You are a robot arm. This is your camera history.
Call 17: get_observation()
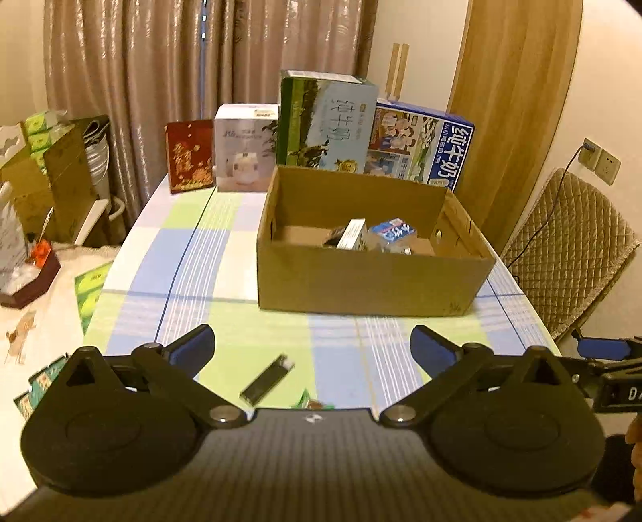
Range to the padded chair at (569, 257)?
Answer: 684 mm.
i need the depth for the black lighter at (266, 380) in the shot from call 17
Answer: Around 333 mm.
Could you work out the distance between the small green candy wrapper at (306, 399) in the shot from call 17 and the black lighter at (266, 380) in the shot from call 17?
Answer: My estimate is 54 mm.
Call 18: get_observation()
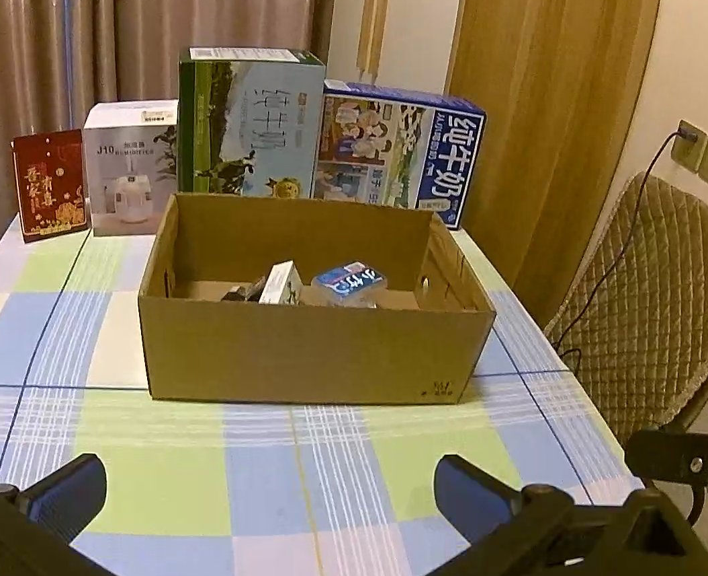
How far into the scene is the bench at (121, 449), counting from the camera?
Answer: Somewhere near 407 mm.
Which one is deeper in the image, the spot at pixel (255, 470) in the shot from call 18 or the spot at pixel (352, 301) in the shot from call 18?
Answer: The farther one is the spot at pixel (352, 301) in the shot from call 18.
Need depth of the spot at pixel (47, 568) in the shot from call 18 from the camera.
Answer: Roughly 55 mm from the viewpoint.
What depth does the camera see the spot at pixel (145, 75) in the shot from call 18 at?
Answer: Depth: 1357 mm.
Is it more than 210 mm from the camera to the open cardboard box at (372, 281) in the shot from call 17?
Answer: Yes.
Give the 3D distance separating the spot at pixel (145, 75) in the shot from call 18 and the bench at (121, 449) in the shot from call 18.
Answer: I'd say 1319 mm.
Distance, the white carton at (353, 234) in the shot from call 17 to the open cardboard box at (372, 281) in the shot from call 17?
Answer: Around 118 mm.
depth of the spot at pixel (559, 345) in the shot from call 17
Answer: Depth: 739 mm.
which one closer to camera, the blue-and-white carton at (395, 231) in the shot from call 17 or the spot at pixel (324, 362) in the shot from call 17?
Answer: The spot at pixel (324, 362) in the shot from call 17, by the look of it.
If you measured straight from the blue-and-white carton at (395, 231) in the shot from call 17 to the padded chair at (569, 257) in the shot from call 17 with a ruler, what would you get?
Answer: Close to 688 mm.
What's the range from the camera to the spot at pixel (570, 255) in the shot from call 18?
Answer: I'd estimate 1167 mm.
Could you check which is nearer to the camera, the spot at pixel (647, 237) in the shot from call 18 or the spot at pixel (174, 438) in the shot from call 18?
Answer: The spot at pixel (174, 438) in the shot from call 18 is nearer the lens.
